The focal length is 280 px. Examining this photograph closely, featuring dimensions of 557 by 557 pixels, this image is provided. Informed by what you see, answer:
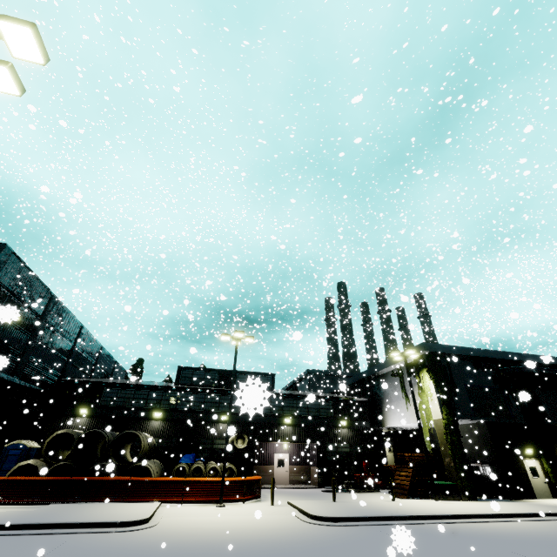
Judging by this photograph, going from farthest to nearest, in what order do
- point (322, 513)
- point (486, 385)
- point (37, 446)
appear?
point (486, 385) > point (37, 446) > point (322, 513)

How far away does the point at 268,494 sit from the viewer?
2048 cm

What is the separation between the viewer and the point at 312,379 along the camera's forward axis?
5084 centimetres

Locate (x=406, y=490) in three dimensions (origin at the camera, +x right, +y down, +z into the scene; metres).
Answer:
(9.69, 16.10, 21.16)

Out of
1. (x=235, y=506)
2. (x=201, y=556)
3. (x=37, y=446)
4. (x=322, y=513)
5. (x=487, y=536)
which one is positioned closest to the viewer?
(x=201, y=556)

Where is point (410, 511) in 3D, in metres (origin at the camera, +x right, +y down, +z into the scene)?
(6.97, 12.30, 14.72)

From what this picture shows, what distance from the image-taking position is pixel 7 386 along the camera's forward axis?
68.1 ft

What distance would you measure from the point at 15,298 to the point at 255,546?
24908 mm

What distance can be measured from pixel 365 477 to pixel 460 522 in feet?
44.4

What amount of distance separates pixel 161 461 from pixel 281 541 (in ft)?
58.1

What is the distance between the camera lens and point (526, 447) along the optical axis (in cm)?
2203

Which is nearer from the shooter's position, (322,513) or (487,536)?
(487,536)

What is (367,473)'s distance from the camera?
25.7 meters

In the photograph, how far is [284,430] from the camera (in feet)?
88.2

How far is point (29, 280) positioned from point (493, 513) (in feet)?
117

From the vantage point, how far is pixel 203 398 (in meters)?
26.8

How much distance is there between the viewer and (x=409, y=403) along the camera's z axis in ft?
83.3

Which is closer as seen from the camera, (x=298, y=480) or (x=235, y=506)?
(x=235, y=506)

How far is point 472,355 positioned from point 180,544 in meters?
24.8

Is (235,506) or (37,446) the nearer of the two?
(235,506)

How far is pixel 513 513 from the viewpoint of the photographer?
48.5 ft

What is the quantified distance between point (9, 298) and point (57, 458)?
12513mm

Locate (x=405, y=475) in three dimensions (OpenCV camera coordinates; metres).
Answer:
(10.22, 15.90, 22.47)
